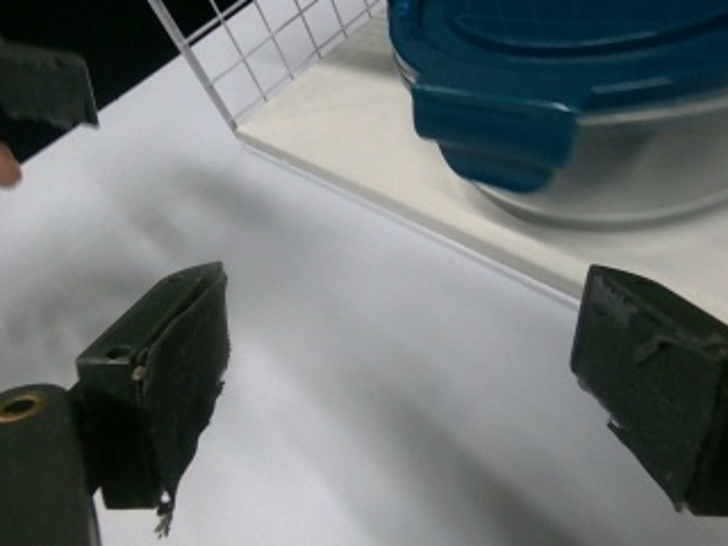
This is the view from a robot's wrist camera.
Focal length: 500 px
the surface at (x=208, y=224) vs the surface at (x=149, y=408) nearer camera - The surface at (x=149, y=408)
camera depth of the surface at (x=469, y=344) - 179 mm
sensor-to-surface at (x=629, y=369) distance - 83 mm
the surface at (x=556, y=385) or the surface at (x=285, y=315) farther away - The surface at (x=285, y=315)
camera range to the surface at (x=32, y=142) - 449 mm
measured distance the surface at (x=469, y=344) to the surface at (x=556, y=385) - 32 mm
